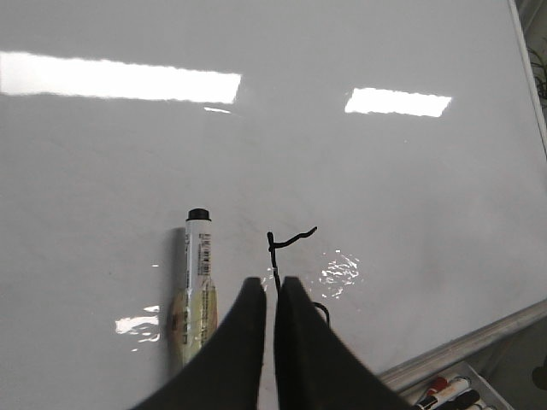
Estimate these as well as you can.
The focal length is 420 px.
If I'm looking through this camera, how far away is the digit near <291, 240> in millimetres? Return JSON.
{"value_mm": 318}

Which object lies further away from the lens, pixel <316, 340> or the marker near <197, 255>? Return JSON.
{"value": "marker near <197, 255>"}

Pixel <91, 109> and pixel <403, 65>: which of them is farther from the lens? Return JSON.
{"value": "pixel <403, 65>"}

